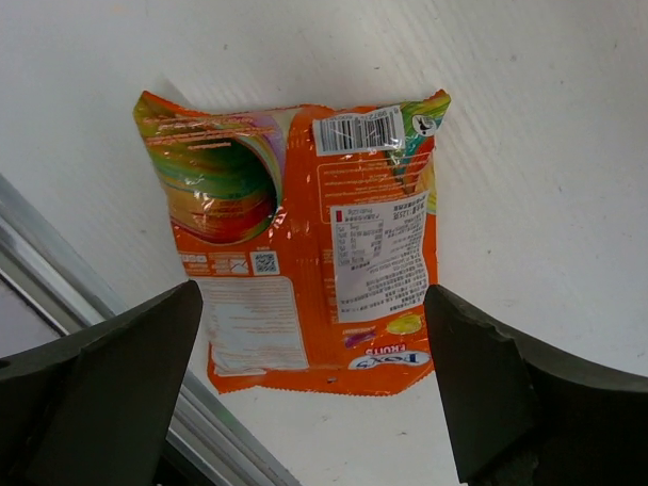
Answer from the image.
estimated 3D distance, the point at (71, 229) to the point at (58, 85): 7 centimeters
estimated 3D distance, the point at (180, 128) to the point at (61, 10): 8 centimeters
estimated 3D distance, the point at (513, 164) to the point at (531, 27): 6 centimeters
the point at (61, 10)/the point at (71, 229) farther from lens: The point at (71, 229)
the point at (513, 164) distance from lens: 20 centimeters
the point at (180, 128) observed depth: 18 centimeters
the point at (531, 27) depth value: 18 centimeters
